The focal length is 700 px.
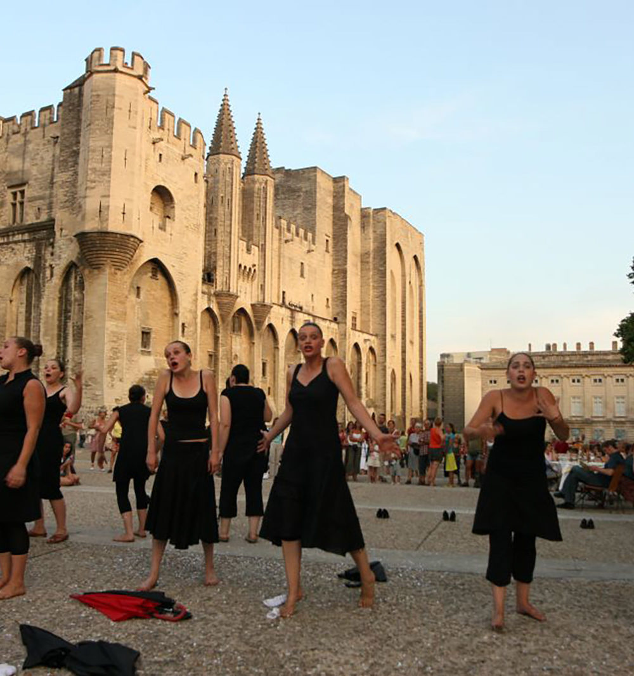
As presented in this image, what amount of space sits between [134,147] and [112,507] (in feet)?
74.1

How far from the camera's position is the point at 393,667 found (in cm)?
369

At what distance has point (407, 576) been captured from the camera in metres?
5.71

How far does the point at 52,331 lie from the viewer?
29422 millimetres

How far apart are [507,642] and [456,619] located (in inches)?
18.2

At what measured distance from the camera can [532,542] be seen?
4.64 m

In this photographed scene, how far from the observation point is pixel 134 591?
4.83 m

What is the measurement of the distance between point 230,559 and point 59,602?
1.85 meters

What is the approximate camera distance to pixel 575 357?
71125mm

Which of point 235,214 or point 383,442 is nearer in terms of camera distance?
point 383,442

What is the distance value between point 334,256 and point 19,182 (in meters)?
23.9

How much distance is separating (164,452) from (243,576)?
1234 mm

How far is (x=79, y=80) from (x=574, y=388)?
55.9 meters

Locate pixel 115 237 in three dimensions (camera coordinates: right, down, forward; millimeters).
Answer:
(-8066, -4014, 28141)

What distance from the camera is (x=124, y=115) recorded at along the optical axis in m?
29.3

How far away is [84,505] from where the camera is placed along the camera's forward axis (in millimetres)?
10328

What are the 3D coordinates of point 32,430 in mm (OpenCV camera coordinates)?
(-2045, 668, 5066)

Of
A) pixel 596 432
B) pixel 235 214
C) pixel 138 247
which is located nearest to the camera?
pixel 138 247

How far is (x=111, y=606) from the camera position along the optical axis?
4598 mm

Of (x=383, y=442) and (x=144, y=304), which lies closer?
(x=383, y=442)

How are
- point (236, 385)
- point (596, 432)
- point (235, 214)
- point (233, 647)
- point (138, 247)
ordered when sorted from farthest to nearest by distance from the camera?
point (596, 432)
point (235, 214)
point (138, 247)
point (236, 385)
point (233, 647)

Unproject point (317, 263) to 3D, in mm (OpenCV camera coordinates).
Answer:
(22, -5095, 48188)

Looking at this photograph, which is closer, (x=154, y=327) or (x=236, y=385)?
(x=236, y=385)
